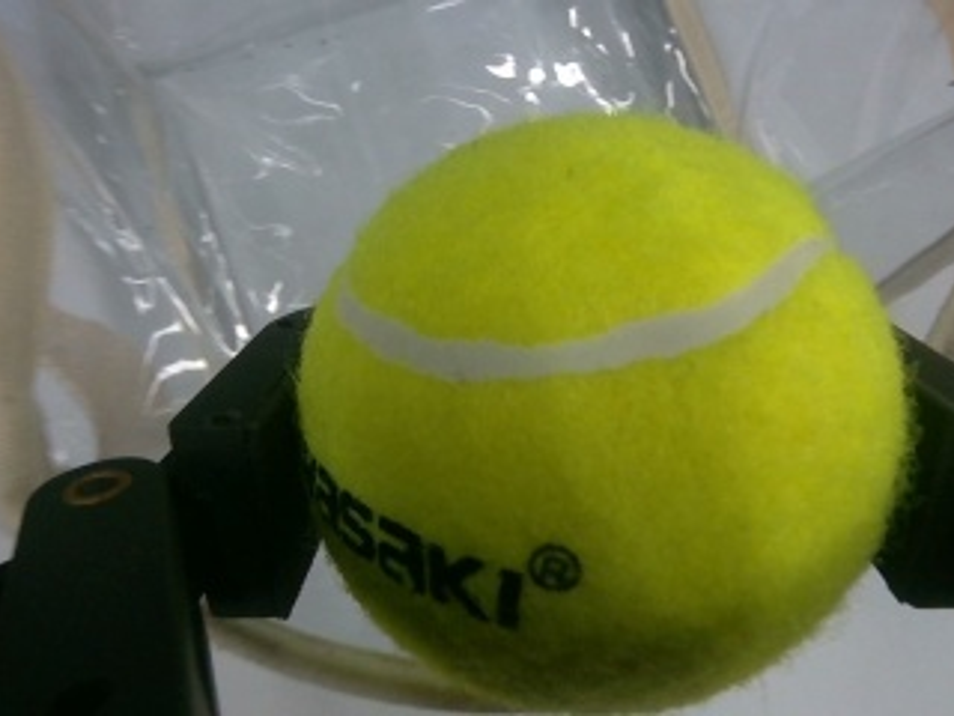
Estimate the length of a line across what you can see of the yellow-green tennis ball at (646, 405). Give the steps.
Real size ~ 6.5 cm
Edge pixels: (320, 465), (897, 360)
Apparent size = sqrt((897 - 320)**2 + (465 - 360)**2) = 586 px
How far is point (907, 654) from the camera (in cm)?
27.2
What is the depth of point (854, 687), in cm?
27.1
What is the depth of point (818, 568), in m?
0.063
